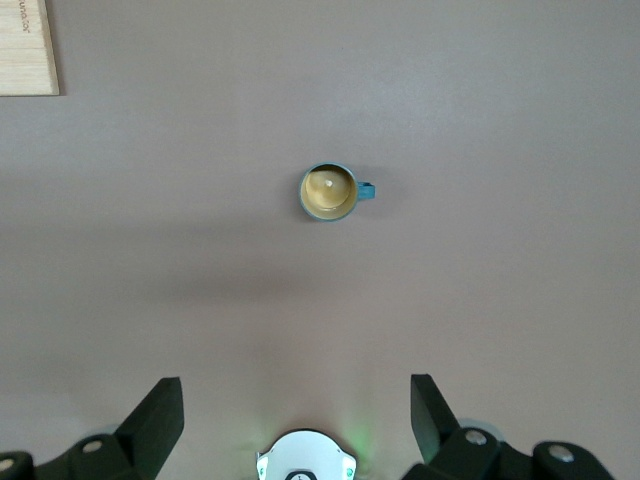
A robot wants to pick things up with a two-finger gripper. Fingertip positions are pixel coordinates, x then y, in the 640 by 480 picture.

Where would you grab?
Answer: [[341, 188], [380, 190]]

